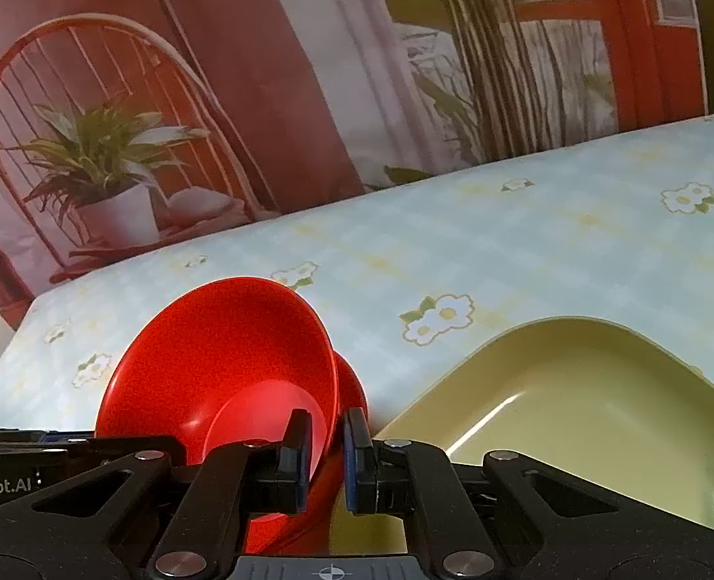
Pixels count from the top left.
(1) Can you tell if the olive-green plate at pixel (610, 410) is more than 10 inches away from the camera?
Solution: No.
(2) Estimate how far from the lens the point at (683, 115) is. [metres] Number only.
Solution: 0.398
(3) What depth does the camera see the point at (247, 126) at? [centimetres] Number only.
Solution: 51.4
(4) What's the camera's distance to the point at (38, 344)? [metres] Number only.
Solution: 0.495
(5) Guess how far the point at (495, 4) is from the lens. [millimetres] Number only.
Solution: 380
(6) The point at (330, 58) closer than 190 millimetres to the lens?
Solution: No.
